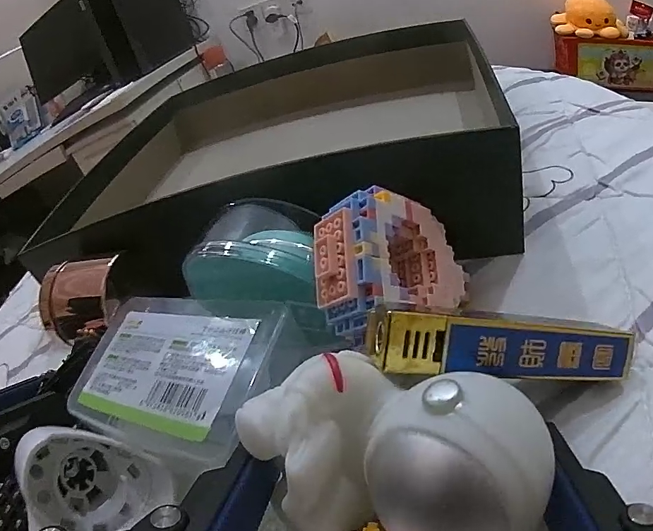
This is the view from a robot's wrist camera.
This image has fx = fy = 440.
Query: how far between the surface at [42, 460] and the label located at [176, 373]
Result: 0.060 meters
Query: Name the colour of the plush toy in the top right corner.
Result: Orange
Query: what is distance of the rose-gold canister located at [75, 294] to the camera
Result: 0.179 meters
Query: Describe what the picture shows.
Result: A large open black box sits on a white patterned bedspread behind a cluster of small items, including clear plastic containers, a model made of tiny bricks, a blue and gold box and a white figurine, with a desk and monitor in the background.
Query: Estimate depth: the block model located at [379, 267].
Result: 0.124 meters
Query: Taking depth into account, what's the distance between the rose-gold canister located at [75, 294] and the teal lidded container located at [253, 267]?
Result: 0.100 meters
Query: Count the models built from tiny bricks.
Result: One
